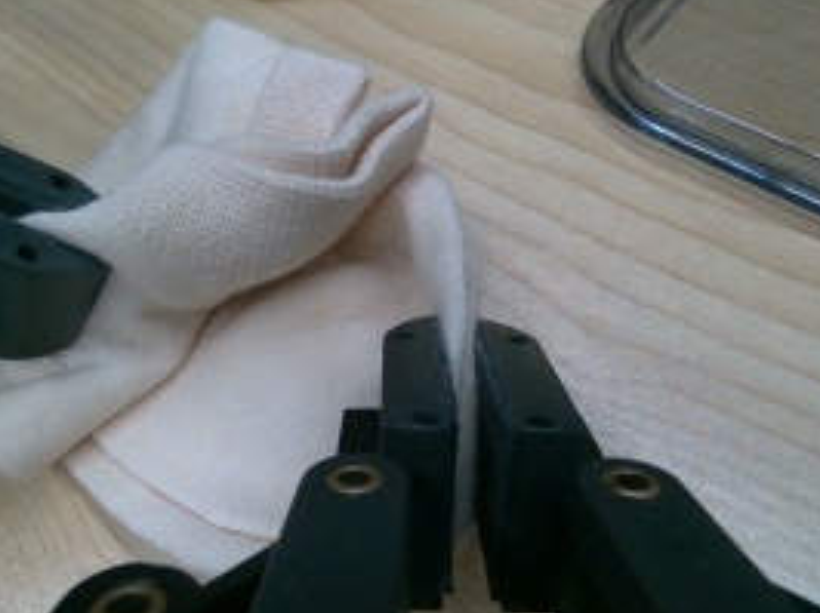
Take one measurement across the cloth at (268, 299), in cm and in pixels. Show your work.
True size: about 7.3 cm
Endpoints: (90, 490), (424, 133)
Size in the image = sqrt((424 - 90)^2 + (490 - 133)^2) = 489 px
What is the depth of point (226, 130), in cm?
10.4
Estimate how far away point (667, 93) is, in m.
0.145
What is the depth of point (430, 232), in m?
0.099
